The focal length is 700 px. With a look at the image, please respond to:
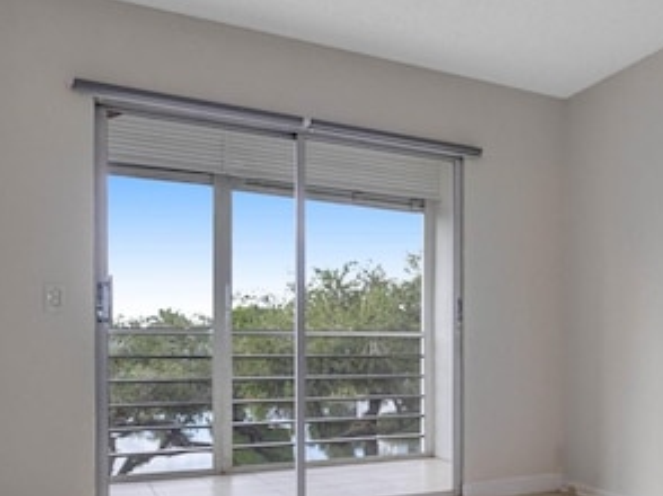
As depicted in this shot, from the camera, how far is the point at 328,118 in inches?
163

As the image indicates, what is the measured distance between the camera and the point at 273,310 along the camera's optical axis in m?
5.17

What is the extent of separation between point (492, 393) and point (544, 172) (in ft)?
4.98

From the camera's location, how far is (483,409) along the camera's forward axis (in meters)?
4.22

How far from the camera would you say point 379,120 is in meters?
4.24

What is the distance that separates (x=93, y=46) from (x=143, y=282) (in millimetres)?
1638

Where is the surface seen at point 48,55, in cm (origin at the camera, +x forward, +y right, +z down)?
(378, -126, -86)

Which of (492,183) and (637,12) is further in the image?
(492,183)

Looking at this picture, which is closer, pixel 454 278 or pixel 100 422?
pixel 100 422

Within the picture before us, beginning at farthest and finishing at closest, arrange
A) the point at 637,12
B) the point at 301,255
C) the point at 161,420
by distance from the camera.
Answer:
the point at 161,420 > the point at 301,255 > the point at 637,12

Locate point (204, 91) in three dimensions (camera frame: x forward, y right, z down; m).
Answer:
(3.95, -0.61, -0.77)

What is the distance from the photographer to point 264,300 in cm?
515

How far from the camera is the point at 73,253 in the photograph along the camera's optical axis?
3.67 meters

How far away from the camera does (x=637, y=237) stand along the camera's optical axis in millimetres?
3854

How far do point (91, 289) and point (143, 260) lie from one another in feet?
4.43

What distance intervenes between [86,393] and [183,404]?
162 cm

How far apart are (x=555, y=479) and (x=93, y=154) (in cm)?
327

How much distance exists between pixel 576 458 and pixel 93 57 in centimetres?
350

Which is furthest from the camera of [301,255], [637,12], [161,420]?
[161,420]

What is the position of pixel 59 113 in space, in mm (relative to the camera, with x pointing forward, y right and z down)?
(3756, -1225, -590)

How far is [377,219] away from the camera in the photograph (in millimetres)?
4797

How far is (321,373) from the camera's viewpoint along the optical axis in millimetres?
4528

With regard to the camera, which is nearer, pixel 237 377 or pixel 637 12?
pixel 637 12
